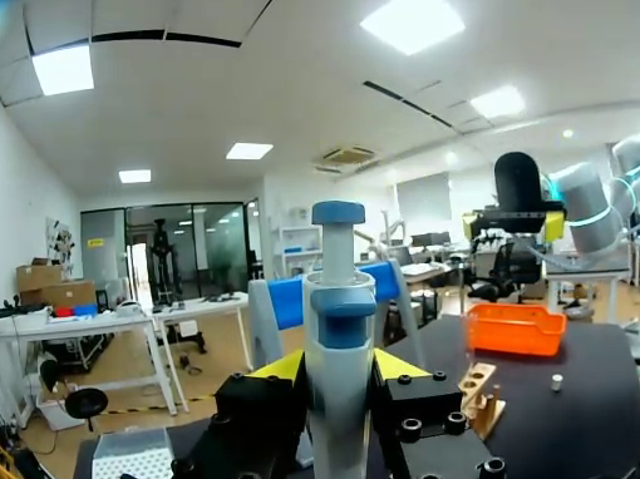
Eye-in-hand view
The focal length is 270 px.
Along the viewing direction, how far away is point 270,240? 520.9 cm
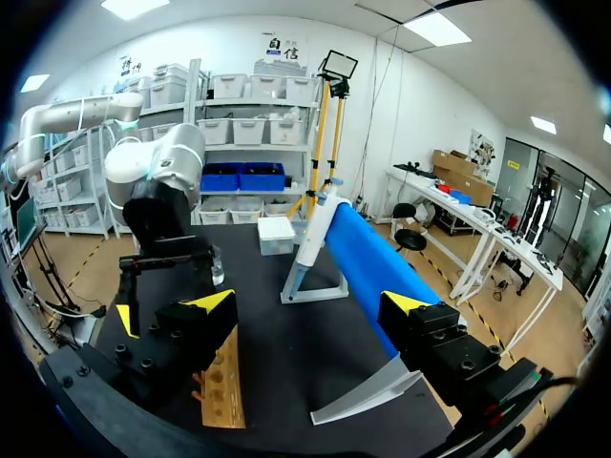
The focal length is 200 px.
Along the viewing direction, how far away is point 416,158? 270.9 cm
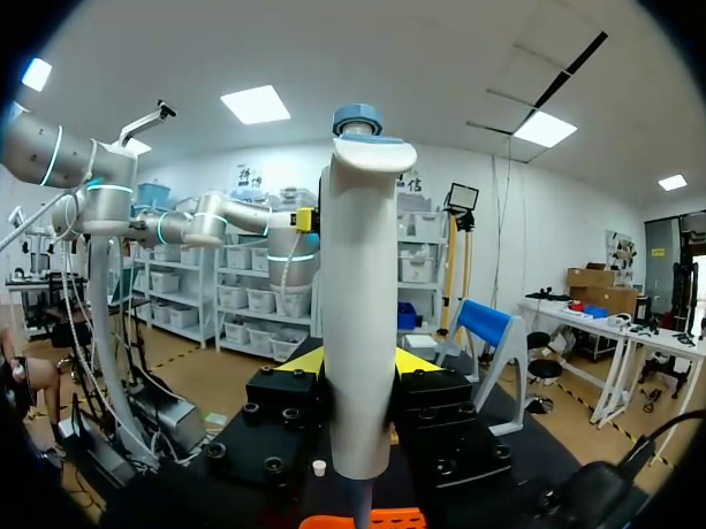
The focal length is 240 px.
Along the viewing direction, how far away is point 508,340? 35.4 cm
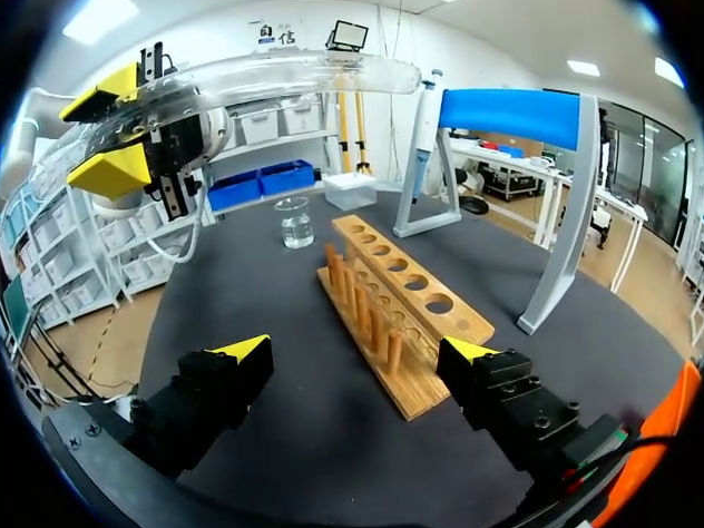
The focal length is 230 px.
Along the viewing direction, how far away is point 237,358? 7.8 cm
